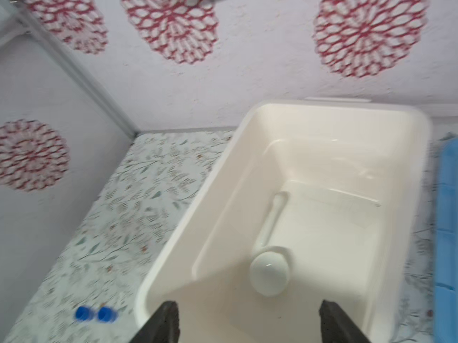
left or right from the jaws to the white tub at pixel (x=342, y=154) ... Right
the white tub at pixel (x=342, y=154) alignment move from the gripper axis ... 15 cm right, then 4 cm down
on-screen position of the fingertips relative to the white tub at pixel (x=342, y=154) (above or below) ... Below
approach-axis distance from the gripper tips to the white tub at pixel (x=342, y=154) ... 28 cm
